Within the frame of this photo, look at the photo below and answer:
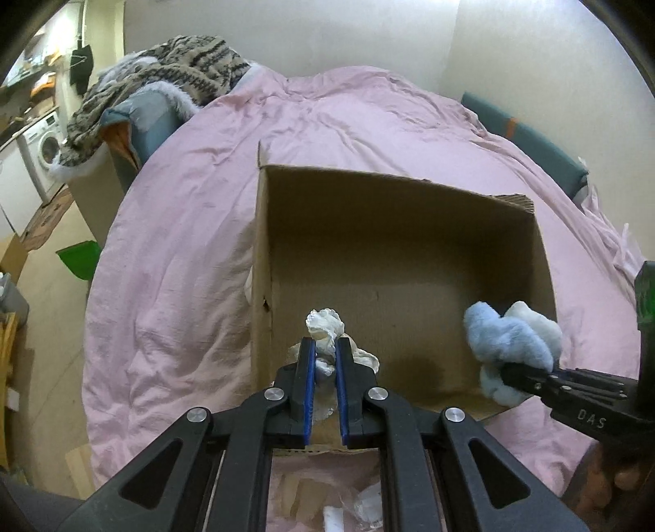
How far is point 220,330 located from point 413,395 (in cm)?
20.8

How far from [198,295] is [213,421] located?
0.224 m

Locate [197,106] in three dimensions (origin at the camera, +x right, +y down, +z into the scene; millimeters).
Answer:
(-320, -436, 469)

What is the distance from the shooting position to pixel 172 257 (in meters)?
0.278

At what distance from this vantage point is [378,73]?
1.036 m

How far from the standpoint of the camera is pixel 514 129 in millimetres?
827

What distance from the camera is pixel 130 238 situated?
0.253m

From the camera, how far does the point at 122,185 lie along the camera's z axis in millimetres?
345

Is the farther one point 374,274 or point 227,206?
point 227,206

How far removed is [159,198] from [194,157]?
0.122 meters

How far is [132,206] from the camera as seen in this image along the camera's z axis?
0.274 meters

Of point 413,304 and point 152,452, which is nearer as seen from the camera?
point 152,452

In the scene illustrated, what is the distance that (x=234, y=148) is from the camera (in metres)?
0.461

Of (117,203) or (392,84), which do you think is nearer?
(117,203)

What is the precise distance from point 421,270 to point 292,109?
0.767 meters

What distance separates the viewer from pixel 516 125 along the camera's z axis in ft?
2.659

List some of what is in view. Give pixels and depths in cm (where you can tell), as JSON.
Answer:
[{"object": "white crumpled soft cloth", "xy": [325, 324], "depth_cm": 13.2}, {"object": "pink bedcover", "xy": [171, 255], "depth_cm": 27.8}, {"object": "green bin", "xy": [80, 257]}]

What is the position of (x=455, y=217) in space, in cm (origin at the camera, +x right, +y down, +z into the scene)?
(13.0, -6.1, 22.3)
